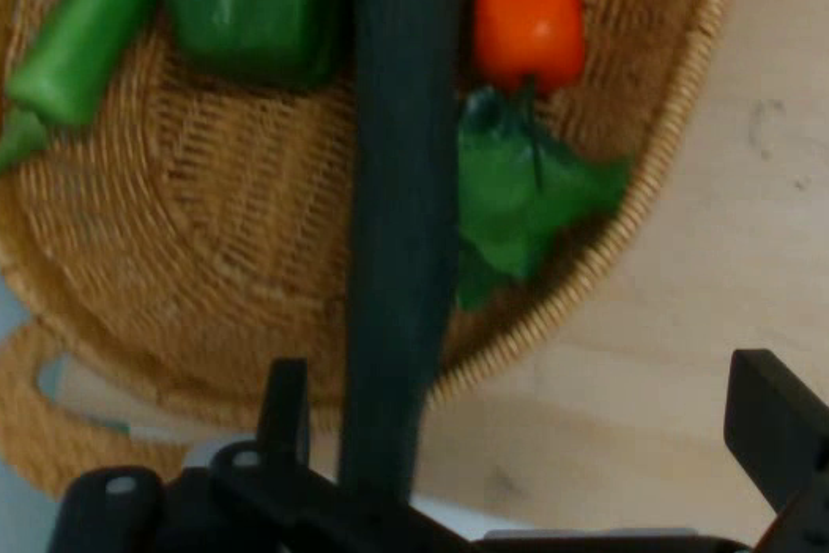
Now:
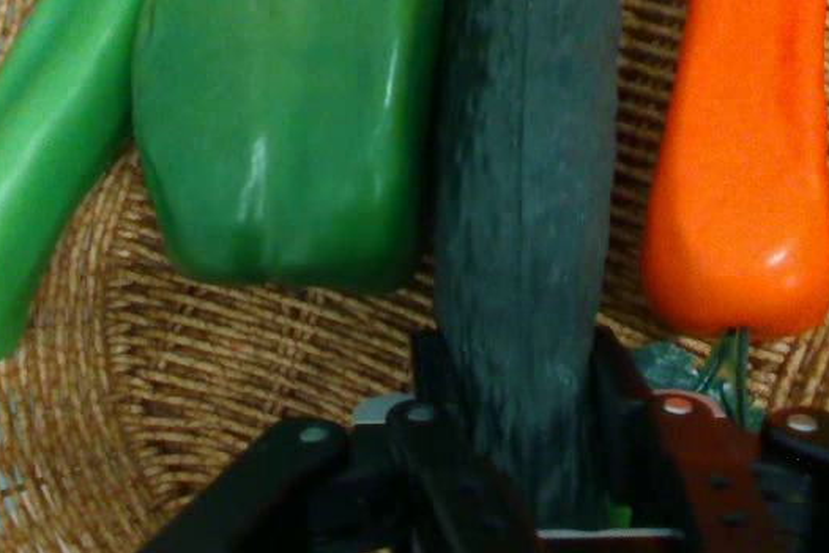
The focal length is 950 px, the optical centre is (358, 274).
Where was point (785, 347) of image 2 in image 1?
[559, 103]
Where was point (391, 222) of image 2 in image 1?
[306, 16]
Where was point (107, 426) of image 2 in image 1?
[147, 188]
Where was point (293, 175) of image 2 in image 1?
out of view
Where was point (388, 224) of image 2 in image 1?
[304, 17]
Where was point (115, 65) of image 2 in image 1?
out of view
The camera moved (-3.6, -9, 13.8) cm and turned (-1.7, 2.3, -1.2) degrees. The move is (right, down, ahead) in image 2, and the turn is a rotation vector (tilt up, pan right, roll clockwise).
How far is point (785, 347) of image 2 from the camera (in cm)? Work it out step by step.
In image 1: (559, 103)
Lens distortion: small
Corrected for the turn = (559, 103) rotated by (1.7, -2.3, 1.2) degrees = (524, 79)
Disparity in y = 79 − 347 = -268 px
Pixels from centre = 79 − 274 = -195 px
Depth = (focal length × move down − pixels from centre × move ahead) ÷ disparity = (950 × (-9) − (-195) × 13.8) ÷ (-268) = (-8550 − (-2691)) ÷ (-268) = -5859 ÷ (-268) = 21.9 cm
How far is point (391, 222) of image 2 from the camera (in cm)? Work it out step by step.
In image 1: (306, 16)
Lens distortion: small
Corrected for the turn = (306, 16) rotated by (1.7, -2.3, 1.2) degrees = (273, -17)
Disparity in y = -17 − 222 = -239 px
Pixels from centre = -17 − 274 = -291 px
Depth = (focal length × move down − pixels from centre × move ahead) ÷ disparity = (950 × (-9) − (-291) × 13.8) ÷ (-239) = (-8550 − (-4015.8)) ÷ (-239) = -4534.2 ÷ (-239) = 19.0 cm
